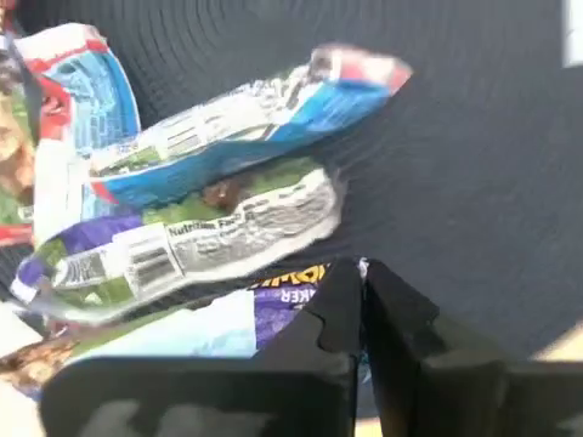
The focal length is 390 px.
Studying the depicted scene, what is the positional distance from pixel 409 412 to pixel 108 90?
0.158m

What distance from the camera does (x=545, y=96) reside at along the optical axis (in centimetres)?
14.5

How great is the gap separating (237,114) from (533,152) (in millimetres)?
117

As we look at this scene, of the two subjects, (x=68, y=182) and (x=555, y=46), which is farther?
(x=68, y=182)

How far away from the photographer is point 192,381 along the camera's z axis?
0.034 metres

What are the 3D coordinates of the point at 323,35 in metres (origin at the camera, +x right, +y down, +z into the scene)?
(0.013, -0.074, 0.157)

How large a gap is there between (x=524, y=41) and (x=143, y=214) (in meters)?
0.161

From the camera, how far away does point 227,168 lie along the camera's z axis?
15.0 cm

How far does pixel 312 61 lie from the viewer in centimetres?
14.1

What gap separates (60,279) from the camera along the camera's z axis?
145 millimetres

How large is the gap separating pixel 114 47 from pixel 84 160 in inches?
2.08

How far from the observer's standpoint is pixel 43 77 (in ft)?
0.523

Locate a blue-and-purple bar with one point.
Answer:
(281, 298)

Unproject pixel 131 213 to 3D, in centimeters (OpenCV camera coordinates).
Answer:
(-6.1, -0.2, 15.6)

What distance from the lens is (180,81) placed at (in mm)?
172

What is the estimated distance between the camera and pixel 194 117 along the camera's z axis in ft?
0.479

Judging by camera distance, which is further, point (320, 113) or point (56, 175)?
point (56, 175)

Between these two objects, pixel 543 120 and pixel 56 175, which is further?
pixel 56 175
